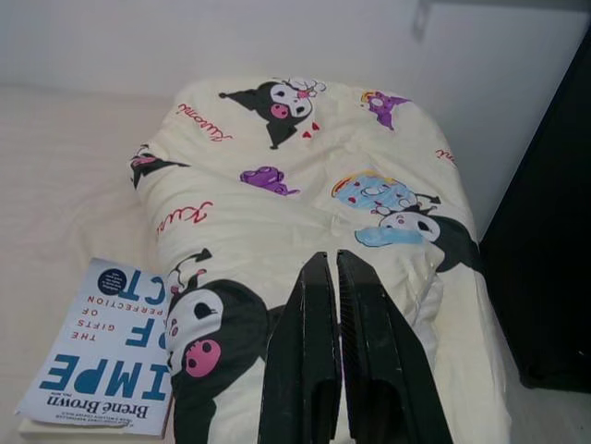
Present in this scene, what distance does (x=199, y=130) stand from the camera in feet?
2.677

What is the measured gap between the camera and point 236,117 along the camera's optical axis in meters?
0.856

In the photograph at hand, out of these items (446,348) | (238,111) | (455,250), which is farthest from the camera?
(238,111)

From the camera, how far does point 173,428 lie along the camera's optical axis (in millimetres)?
403

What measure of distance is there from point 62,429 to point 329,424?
0.443 m

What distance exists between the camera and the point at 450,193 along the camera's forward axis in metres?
0.702

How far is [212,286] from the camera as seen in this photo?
402 millimetres

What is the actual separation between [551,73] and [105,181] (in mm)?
1090

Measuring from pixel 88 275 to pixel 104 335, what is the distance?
0.082m

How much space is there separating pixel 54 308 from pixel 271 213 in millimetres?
329

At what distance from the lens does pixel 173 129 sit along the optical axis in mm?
806

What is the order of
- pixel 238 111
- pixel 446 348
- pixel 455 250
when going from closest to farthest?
1. pixel 446 348
2. pixel 455 250
3. pixel 238 111

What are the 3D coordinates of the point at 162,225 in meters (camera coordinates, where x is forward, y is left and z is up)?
(0.539, 0.187, -0.011)

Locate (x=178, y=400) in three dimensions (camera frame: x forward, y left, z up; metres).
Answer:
(0.367, 0.112, -0.178)

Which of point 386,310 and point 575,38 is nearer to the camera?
point 386,310

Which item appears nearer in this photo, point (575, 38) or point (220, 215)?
point (220, 215)

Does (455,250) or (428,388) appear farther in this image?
(455,250)

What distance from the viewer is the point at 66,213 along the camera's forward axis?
0.689 metres

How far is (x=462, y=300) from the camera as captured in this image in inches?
18.71

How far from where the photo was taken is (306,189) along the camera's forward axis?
0.690 meters

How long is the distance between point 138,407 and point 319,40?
2.841 ft

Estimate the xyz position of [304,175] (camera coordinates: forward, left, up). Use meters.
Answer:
(0.726, -0.020, 0.081)

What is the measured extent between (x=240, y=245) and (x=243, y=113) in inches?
19.74
